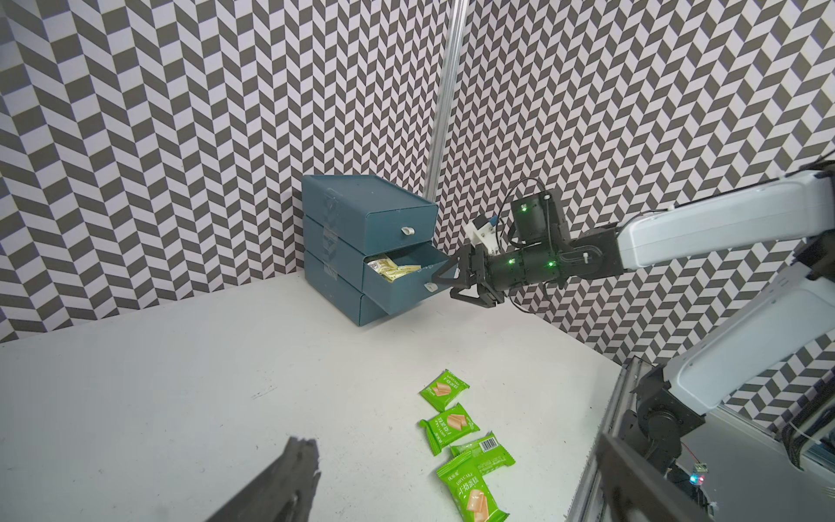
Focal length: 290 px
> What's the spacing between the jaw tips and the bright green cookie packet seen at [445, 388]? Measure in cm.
42.0 cm.
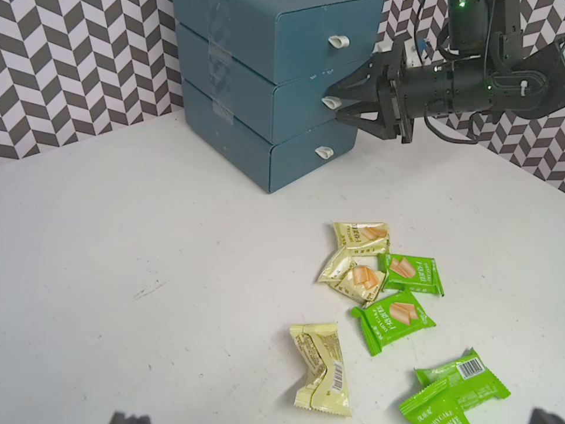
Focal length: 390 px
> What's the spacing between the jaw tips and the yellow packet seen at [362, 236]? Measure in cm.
41.1 cm.
